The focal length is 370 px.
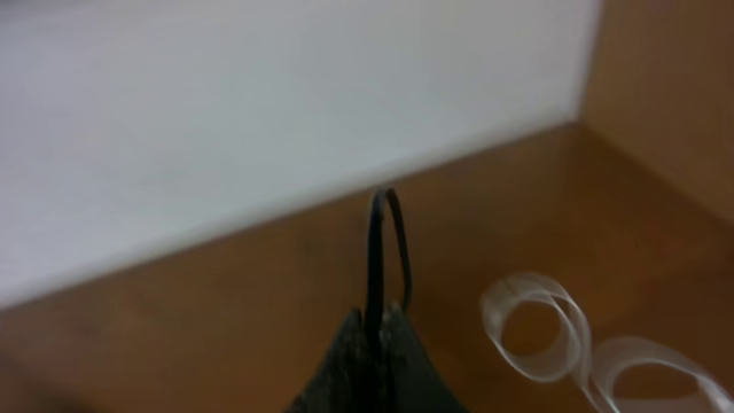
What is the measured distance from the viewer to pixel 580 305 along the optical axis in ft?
1.467

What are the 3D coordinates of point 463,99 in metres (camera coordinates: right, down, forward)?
(0.164, -0.172, 0.607)

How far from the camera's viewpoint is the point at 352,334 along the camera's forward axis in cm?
7.7

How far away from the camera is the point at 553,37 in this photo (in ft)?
1.915

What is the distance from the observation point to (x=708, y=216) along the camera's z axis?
50.9cm

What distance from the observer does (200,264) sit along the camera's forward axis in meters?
0.589

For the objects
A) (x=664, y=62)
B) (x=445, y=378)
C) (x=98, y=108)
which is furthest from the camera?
(x=664, y=62)

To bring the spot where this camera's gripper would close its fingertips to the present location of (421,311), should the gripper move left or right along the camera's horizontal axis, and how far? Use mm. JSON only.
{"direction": "right", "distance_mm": 74}

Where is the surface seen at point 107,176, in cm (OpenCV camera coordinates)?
(-35.4, -4.0, 50.9)

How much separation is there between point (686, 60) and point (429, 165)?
381 mm

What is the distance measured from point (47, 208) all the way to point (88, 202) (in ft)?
0.167

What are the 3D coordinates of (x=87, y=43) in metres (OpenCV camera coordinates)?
(-0.303, -0.178, 0.405)

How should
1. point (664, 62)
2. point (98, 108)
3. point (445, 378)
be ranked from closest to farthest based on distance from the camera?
point (445, 378)
point (98, 108)
point (664, 62)

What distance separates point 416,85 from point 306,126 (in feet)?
0.584

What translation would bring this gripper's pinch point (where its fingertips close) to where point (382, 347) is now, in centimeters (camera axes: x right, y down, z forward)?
(0.4, -0.8, -2.5)

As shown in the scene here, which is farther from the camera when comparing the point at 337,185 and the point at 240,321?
the point at 337,185

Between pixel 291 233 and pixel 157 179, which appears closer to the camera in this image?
pixel 157 179

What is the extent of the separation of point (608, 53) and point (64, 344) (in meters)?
0.934

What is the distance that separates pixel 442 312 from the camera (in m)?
0.468

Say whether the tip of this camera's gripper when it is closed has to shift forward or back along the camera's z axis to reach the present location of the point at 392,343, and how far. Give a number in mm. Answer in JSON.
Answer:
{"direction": "back", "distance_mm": 23}

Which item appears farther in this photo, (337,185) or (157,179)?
(337,185)

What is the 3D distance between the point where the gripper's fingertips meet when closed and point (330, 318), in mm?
410

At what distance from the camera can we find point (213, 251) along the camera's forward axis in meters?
0.603

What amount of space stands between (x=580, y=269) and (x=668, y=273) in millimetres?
99

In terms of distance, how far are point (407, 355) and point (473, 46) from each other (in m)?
0.571

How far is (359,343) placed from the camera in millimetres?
72

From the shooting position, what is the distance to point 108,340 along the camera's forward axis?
1.689 ft
